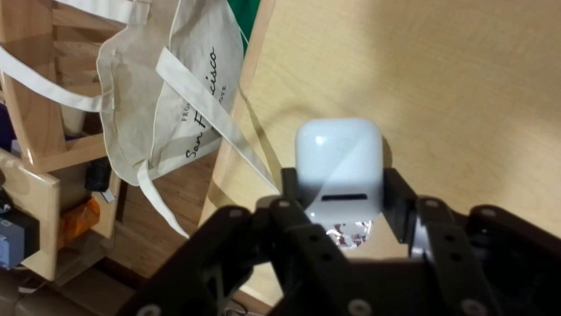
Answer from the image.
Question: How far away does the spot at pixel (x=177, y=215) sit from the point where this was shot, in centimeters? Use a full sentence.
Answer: The spot at pixel (x=177, y=215) sits 178.1 centimeters from the camera.

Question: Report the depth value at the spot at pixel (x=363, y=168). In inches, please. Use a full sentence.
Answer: The spot at pixel (x=363, y=168) sits 6.2 inches from the camera.

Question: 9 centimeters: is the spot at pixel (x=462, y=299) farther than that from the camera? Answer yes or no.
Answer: No

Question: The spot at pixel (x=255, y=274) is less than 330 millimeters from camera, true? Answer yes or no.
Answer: No

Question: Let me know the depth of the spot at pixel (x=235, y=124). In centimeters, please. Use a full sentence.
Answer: The distance between the lens and the spot at pixel (x=235, y=124) is 45.1 centimeters.

